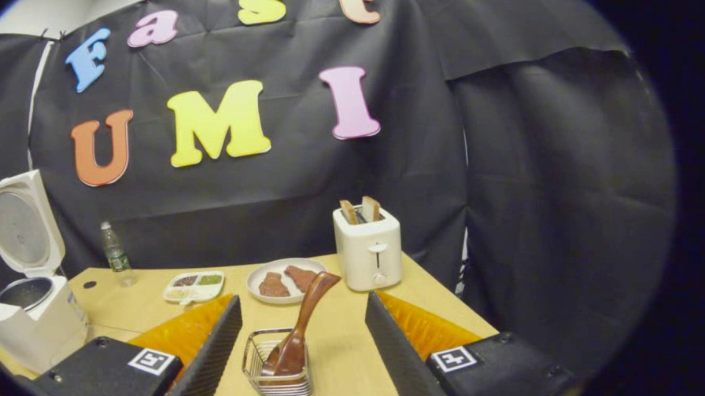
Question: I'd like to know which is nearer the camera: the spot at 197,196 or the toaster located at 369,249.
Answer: It looks like the toaster located at 369,249 is nearer.

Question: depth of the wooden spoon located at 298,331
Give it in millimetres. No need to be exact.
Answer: 263 millimetres from the camera.

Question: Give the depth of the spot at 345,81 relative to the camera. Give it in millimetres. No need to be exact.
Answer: 801 millimetres from the camera.

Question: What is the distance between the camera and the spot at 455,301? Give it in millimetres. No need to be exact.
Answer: I'd say 431 millimetres.

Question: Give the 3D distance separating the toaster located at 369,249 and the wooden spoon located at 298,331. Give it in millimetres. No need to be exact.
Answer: Estimated: 249 millimetres.

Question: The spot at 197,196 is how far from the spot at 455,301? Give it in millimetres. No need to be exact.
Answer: I get 801 millimetres.

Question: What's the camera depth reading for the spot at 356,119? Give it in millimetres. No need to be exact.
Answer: About 818 millimetres.

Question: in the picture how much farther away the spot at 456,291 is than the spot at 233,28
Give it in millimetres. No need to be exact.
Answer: It's 382 millimetres deeper.

